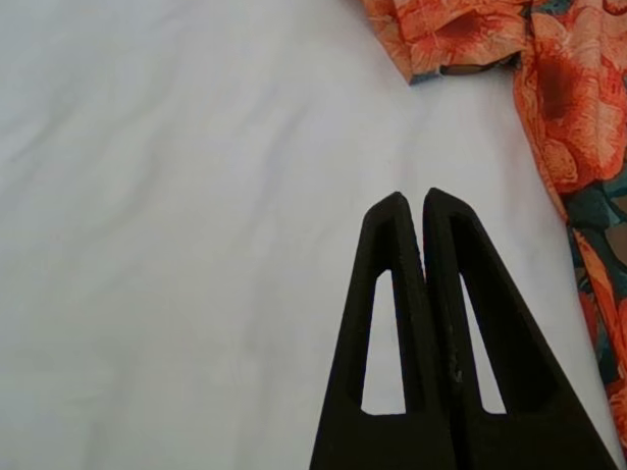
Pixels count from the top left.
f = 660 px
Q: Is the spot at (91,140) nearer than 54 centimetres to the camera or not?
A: yep
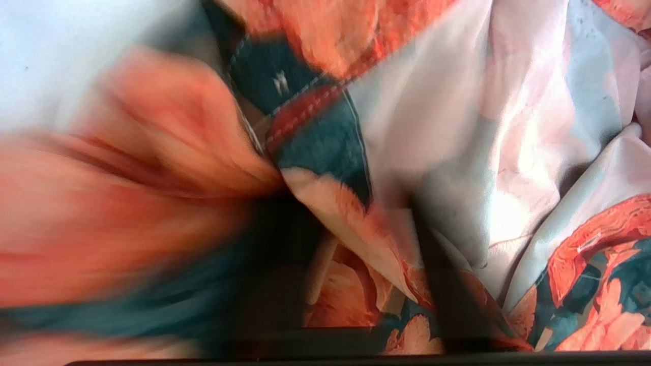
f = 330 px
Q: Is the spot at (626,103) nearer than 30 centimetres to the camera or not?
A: yep
